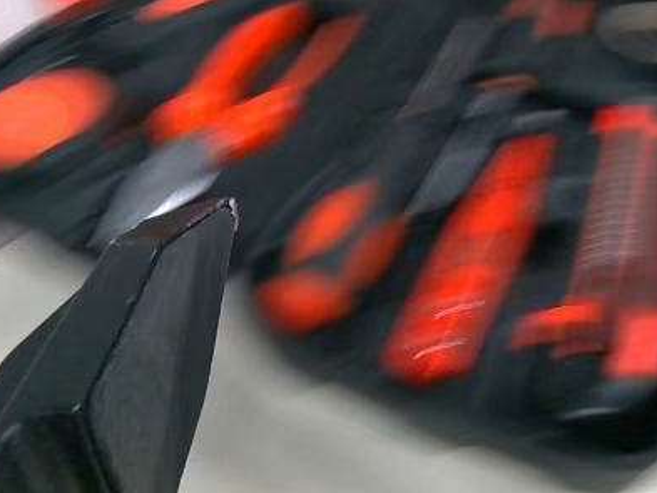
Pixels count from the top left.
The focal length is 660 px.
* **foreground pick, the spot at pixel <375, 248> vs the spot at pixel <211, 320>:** The spot at pixel <211, 320>.
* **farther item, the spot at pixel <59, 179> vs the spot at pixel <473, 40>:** The spot at pixel <473, 40>.
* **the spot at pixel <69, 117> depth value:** 8.8 inches.
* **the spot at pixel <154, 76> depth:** 9.3 inches.
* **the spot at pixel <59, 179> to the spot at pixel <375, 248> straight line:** 3.9 inches.
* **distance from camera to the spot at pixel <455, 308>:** 7.2 inches.
